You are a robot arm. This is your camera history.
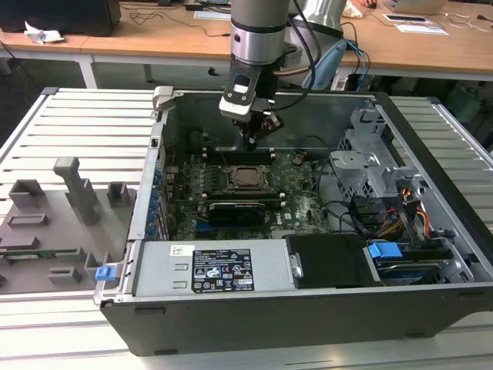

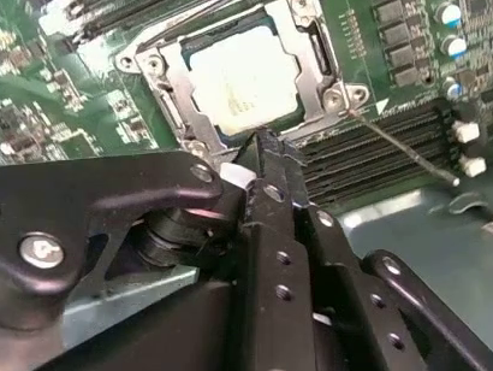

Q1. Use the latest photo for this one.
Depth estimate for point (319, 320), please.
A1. 9.3 centimeters.

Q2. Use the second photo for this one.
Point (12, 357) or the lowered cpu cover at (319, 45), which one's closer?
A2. Point (12, 357).

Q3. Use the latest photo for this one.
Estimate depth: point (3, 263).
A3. 6.3 centimeters.

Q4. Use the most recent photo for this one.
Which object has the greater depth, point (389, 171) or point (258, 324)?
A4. Point (389, 171).

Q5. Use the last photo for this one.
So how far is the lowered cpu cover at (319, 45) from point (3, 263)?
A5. 17.6 centimeters.

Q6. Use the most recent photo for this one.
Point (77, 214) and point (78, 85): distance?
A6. 16.1 centimeters.

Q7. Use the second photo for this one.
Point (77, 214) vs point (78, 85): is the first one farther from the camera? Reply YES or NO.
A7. NO.

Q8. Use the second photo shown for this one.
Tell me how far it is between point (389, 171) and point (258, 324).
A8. 19.3 centimeters.

